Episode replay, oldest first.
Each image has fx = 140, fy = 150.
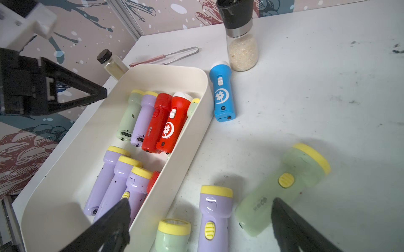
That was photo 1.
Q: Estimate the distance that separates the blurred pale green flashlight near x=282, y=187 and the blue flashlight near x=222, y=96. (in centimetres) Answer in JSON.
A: {"estimate_cm": 16.6}
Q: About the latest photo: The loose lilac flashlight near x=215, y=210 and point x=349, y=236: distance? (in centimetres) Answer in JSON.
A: {"estimate_cm": 14.7}
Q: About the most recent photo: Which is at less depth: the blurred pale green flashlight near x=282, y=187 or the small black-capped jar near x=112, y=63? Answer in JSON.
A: {"estimate": "blurred pale green flashlight"}
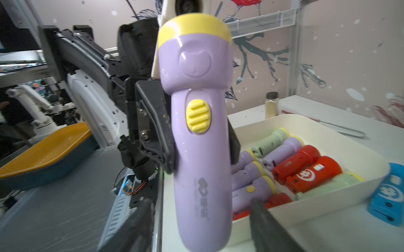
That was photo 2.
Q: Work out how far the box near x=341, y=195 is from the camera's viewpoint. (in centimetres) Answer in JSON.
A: {"estimate_cm": 23.5}
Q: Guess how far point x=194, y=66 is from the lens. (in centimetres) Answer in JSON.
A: {"estimate_cm": 8.3}
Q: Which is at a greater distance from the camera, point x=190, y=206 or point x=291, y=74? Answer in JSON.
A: {"estimate": "point x=291, y=74"}
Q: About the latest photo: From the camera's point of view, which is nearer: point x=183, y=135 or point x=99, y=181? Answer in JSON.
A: {"estimate": "point x=183, y=135"}
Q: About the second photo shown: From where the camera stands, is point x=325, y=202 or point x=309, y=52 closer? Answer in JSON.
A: {"estimate": "point x=325, y=202"}
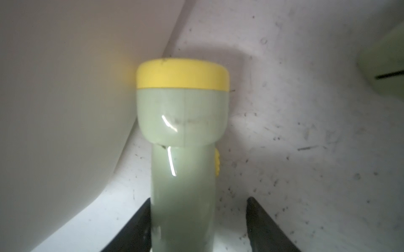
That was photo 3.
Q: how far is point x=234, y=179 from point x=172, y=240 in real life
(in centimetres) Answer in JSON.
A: {"estimate_cm": 5.0}
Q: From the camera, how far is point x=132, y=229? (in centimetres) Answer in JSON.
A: {"estimate_cm": 6.8}
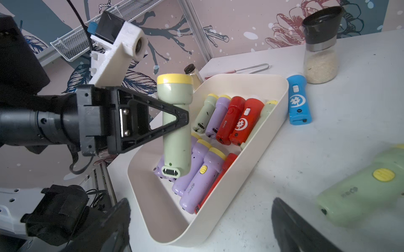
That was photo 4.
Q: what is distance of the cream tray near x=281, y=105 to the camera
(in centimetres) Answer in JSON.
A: {"estimate_cm": 26.6}
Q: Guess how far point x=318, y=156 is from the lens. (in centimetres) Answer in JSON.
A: {"estimate_cm": 24.0}
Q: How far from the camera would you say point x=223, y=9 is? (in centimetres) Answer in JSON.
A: {"estimate_cm": 59.9}
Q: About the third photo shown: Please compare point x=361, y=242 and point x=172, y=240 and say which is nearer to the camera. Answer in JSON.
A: {"estimate": "point x=172, y=240"}
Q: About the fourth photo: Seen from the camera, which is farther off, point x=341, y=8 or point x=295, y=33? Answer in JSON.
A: {"estimate": "point x=295, y=33"}
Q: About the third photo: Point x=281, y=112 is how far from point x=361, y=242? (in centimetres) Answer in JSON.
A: {"estimate_cm": 9.0}
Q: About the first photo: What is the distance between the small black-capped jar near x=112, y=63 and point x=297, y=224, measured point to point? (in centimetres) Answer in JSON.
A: {"estimate_cm": 51.1}
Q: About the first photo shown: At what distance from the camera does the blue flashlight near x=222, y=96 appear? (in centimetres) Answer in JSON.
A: {"estimate_cm": 26.8}
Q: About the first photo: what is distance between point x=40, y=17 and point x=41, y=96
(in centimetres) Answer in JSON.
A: {"estimate_cm": 10.0}
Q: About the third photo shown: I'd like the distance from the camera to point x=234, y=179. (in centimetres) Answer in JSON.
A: {"estimate_cm": 9.8}
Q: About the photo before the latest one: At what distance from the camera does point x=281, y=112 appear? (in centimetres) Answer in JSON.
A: {"estimate_cm": 8.9}
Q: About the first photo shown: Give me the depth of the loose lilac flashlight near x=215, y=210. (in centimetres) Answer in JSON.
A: {"estimate_cm": 17.6}
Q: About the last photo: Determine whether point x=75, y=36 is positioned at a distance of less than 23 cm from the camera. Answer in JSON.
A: {"estimate": false}
